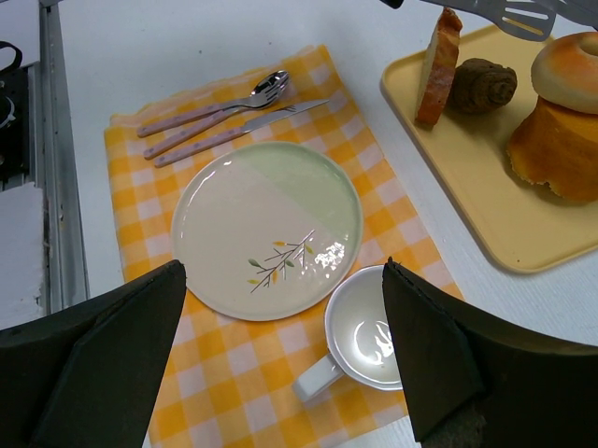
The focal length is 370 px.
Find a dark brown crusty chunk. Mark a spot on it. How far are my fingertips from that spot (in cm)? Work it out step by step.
Where the fingertips would meet: at (283, 270), depth ≈ 14.9 cm
Dark brown crusty chunk: at (481, 84), depth ≈ 37.9 cm
Ahead = object depth - fingertip depth = 37.9 - 14.9 = 23.0 cm
Right of the fingertips ≈ 19.7 cm
Down from the fingertips ≈ -16.8 cm
Distance = √(ahead² + right² + down²) = √(23.0² + 19.7² + (-16.8)²) = 34.6 cm
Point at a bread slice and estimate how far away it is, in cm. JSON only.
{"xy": [439, 65], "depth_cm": 37.8}
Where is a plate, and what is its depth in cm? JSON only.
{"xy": [266, 229], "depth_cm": 40.2}
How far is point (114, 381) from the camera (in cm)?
9.1
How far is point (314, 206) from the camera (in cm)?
40.6
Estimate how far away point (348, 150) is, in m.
0.431
